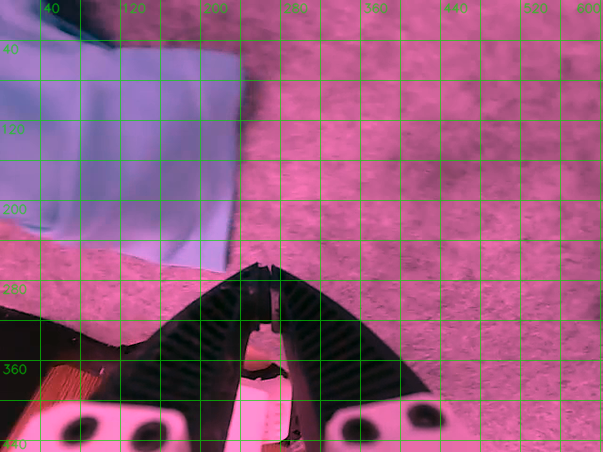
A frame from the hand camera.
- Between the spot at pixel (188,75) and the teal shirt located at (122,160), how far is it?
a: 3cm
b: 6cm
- a: 3cm
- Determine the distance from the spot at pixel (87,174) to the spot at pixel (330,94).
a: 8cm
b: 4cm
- a: 8cm
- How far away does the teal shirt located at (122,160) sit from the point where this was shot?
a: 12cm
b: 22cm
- a: 12cm
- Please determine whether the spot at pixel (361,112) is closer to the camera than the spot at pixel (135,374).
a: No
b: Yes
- a: No
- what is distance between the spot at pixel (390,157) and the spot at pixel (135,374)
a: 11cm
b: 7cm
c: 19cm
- a: 11cm
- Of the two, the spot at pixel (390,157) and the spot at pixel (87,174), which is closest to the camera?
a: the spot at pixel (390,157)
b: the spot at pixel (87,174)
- b: the spot at pixel (87,174)
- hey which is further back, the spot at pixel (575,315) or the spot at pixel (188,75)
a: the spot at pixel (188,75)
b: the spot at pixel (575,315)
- b: the spot at pixel (575,315)
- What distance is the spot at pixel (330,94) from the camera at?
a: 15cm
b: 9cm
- a: 15cm
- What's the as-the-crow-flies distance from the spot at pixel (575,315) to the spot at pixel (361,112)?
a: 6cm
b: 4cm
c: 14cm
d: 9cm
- c: 14cm
